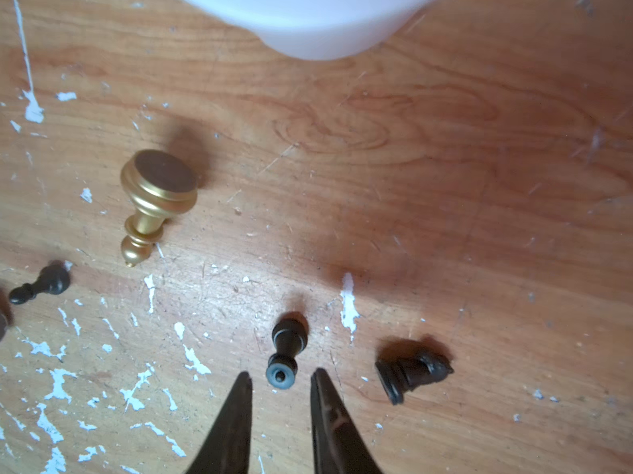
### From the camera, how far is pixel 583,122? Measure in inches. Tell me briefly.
About 4.2 inches from the camera.

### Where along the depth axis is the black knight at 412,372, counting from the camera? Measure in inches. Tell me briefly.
Somewhere near 5.0 inches.

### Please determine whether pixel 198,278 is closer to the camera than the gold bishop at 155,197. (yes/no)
no

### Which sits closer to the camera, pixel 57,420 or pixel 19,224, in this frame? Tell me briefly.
Pixel 19,224 is the nearer one.

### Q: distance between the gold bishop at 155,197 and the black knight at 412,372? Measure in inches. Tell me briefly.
Close to 5.0 inches.

